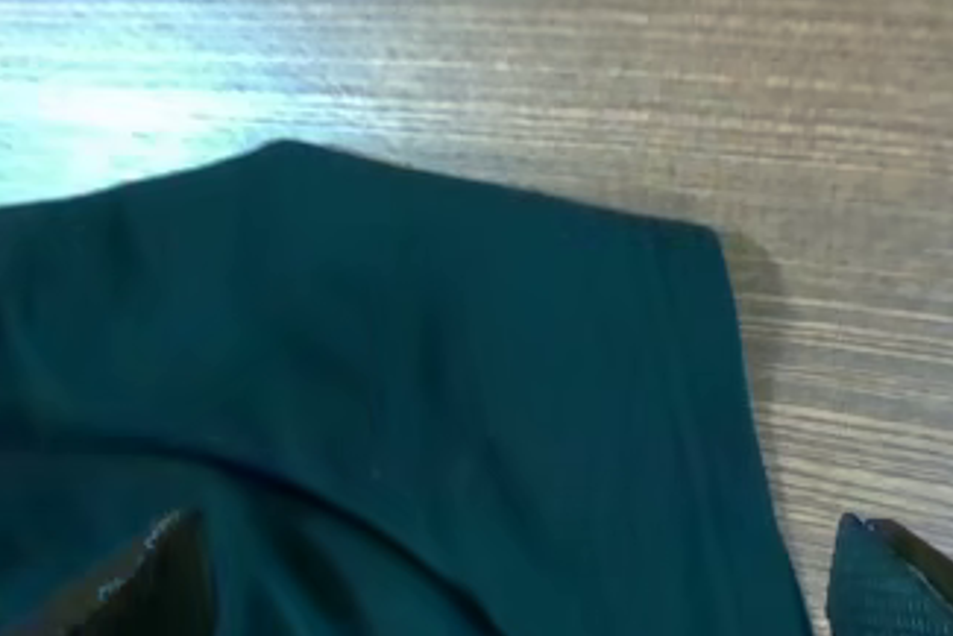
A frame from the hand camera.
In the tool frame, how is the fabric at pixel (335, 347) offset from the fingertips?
5.9 cm left, 7.3 cm down and 15.2 cm forward
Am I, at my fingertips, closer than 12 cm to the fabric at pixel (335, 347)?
No
